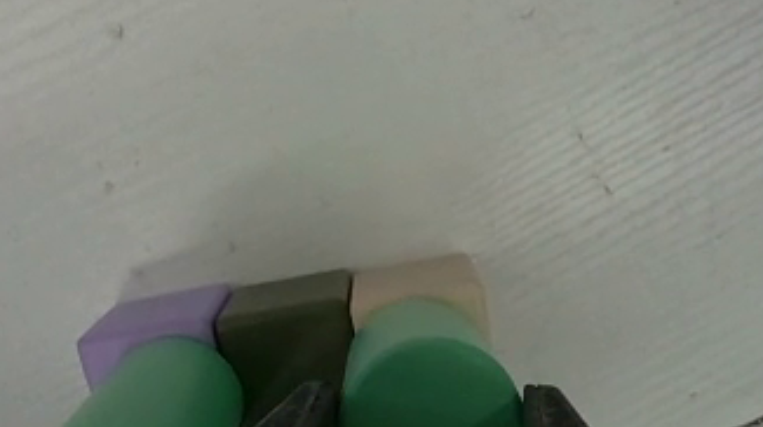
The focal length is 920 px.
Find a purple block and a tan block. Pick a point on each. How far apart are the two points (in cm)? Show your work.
Purple block: at (188, 313), depth ≈ 19.9 cm
Tan block: at (449, 278), depth ≈ 20.9 cm
Offset across the image ≈ 5.7 cm
Depth offset = 20.9 − 19.9 = 1.0 cm
Straight-line distance = √(offset across the image² + depth offset²) = √(5.7² + 1.0²) = 5.8 cm
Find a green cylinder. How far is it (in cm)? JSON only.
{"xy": [158, 421], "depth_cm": 15.7}
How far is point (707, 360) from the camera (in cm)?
24.2
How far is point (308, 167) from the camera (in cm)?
22.0
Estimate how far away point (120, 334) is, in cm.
19.6
